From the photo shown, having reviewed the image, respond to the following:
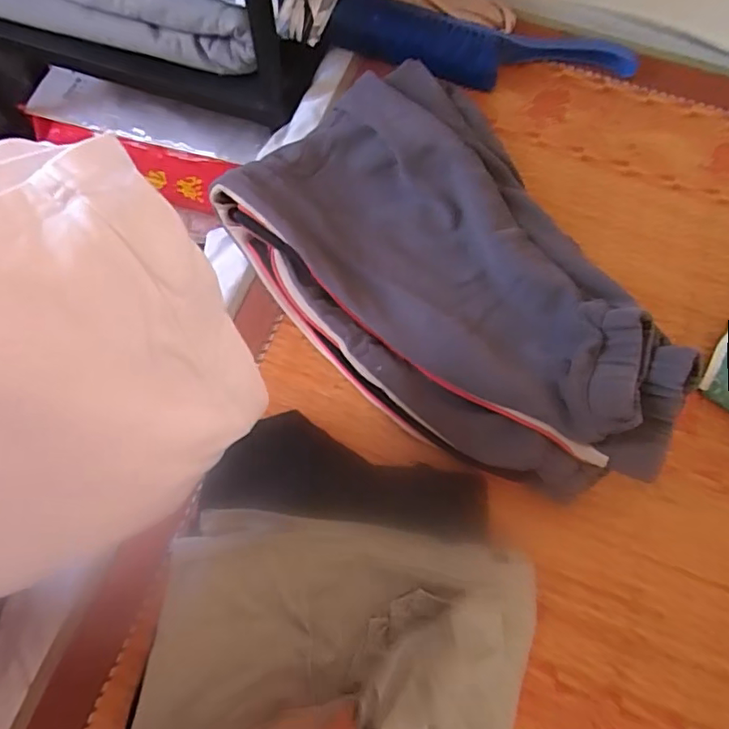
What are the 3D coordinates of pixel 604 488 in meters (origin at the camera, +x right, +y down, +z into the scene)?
(0.207, 0.106, 0.473)

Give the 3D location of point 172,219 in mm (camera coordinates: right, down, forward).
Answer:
(-109, -82, 312)

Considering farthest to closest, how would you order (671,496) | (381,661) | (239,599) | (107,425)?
(671,496) → (239,599) → (381,661) → (107,425)

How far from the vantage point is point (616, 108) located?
23.64 inches

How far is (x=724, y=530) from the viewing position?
46.6 centimetres

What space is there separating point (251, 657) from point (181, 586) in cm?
7.2

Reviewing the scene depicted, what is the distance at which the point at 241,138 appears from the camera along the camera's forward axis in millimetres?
758

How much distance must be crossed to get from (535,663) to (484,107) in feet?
1.77

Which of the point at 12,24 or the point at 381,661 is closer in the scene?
the point at 381,661

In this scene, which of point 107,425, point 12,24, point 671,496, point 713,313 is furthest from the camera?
point 12,24

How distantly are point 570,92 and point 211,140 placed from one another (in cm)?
46.9

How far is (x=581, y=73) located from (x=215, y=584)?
63.3cm

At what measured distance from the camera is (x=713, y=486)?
0.48 m

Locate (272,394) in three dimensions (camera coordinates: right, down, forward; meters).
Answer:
(-0.082, 0.026, 0.491)

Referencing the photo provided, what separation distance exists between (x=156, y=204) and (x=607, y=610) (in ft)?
1.44

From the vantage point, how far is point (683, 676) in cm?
42.2

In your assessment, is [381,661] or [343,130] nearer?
[381,661]

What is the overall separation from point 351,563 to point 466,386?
16.8cm

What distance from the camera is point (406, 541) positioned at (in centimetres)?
41.8

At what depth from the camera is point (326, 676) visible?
0.40 metres

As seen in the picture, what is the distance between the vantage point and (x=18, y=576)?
328 mm

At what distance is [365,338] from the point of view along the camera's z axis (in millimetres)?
481
